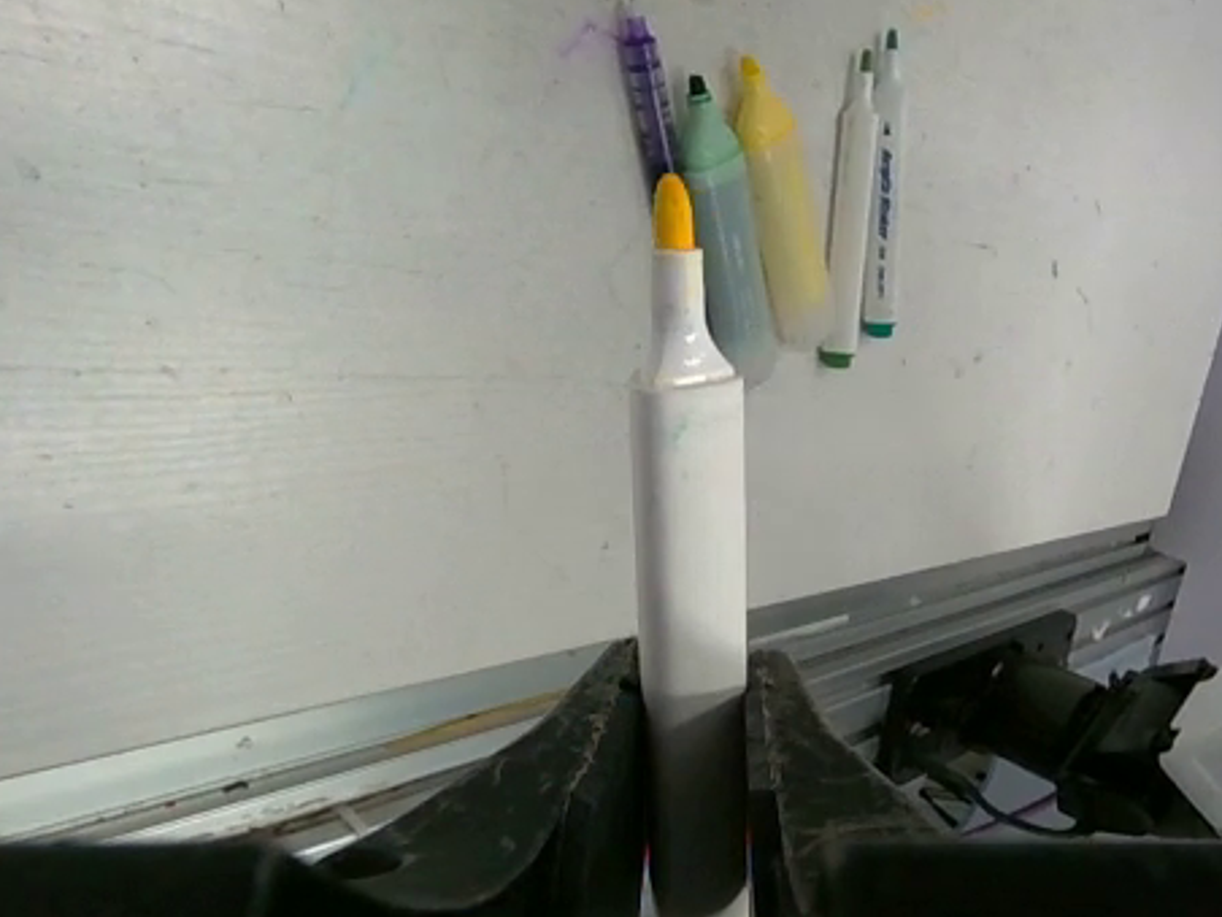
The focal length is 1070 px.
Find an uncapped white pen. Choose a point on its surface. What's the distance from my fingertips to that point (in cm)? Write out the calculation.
Where the fingertips would meet: pixel (701, 671), depth ≈ 14.9 cm
Uncapped white pen: pixel (693, 485), depth ≈ 11.3 cm
Ahead = object depth − fingertip depth = 11.3 − 14.9 = -3.6 cm
Right of the fingertips ≈ 0.0 cm
Down from the fingertips ≈ -2.4 cm
Distance = √(ahead² + right² + down²) = √((-3.6)² + 0.0² + (-2.4)²) = 4.3 cm
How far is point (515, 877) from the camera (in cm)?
6.8
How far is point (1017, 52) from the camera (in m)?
0.444
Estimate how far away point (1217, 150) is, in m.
0.633
